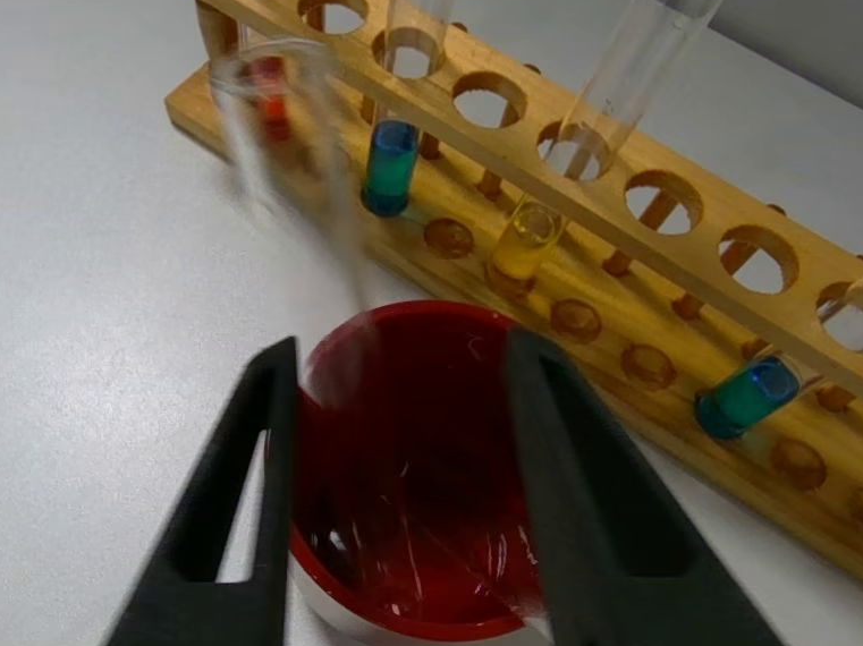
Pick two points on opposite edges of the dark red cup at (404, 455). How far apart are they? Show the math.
True size ≈ 7.9 cm
Edge pixels: (389, 305), (424, 639)
Size in pixels = √((424 - 389)² + (639 - 305)²) = 336 px
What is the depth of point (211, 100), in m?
0.31
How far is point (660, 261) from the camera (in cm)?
20.3
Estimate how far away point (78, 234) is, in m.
0.29
